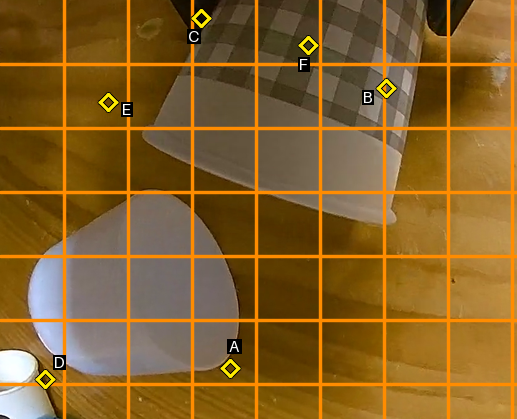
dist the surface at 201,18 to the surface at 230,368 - 0.144 metres
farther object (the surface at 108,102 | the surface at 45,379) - the surface at 45,379
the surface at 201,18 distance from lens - 0.090 metres
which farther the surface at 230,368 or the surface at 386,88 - the surface at 230,368
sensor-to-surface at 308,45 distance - 0.065 metres
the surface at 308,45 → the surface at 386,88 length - 0.019 metres
